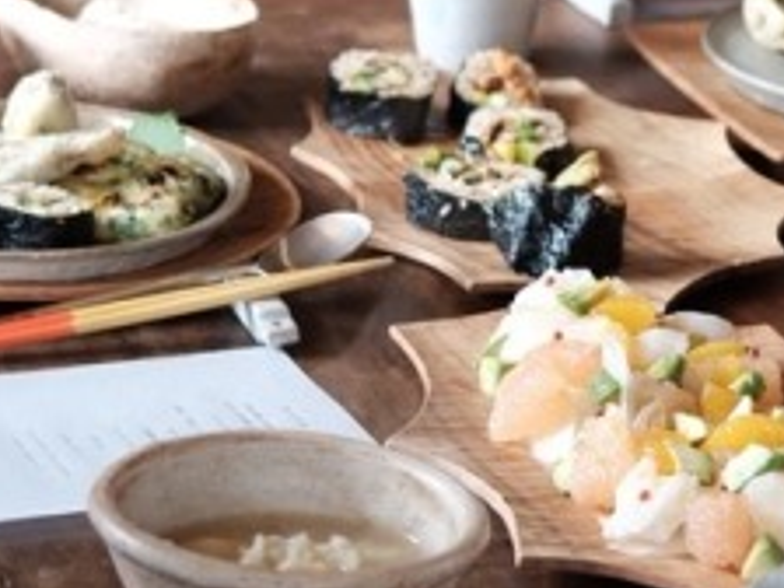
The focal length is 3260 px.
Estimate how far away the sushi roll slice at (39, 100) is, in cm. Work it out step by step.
Endpoints: (2, 113), (78, 113)
True size ≈ 4.2 cm
Apparent size = 78 - 2 = 76 px
Depth = focal length × true size / apparent size = 3260 × 4.2 / 76 = 180.2 cm
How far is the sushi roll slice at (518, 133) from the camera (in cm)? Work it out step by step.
Endpoints: (463, 128), (575, 146)
True size ≈ 6.4 cm
Apparent size = √((575 - 463)² + (146 - 128)²) = 113 px
Depth = focal length × true size / apparent size = 3260 × 6.4 / 113 = 184.6 cm
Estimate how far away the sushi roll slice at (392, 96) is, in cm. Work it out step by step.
Endpoints: (324, 97), (445, 97)
True size ≈ 7.0 cm
Apparent size = 445 - 324 = 121 px
Depth = focal length × true size / apparent size = 3260 × 7.0 / 121 = 188.6 cm
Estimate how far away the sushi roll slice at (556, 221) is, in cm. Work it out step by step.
Endpoints: (488, 226), (625, 226)
True size ≈ 7.1 cm
Apparent size = 625 - 488 = 137 px
Depth = focal length × true size / apparent size = 3260 × 7.1 / 137 = 168.9 cm
